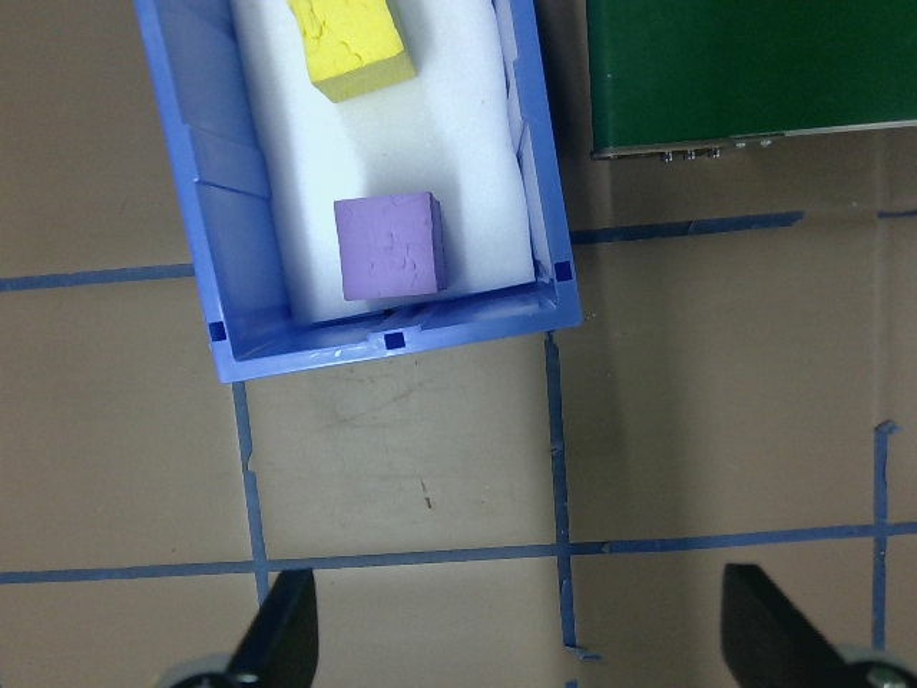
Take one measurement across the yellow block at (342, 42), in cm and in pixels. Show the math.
Physical span ≈ 5.4 cm
Endpoints: (306, 53), (395, 26)
Span in pixels = √((395 - 306)² + (53 - 26)²) = 93 px
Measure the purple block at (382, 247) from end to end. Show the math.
Physical span ≈ 6.2 cm
Endpoints: (339, 251), (441, 242)
Span in pixels = √((441 - 339)² + (251 - 242)²) = 102 px
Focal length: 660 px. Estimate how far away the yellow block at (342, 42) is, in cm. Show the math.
Depth = focal length · physical span / span in pixels = 660 · 5.4 / 93 = 38.3 cm
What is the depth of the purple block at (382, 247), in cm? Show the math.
Depth = focal length · physical span / span in pixels = 660 · 6.2 / 102 = 40.1 cm
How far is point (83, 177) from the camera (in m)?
0.495
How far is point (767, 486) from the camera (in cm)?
50.1
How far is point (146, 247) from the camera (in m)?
0.500
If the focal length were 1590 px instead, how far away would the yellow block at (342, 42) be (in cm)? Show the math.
Depth = focal length · physical span / span in pixels = 1590 · 5.4 / 93 = 92.3 cm
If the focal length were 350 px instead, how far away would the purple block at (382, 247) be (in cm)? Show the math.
Depth = focal length · physical span / span in pixels = 350 · 6.2 / 102 = 21.3 cm
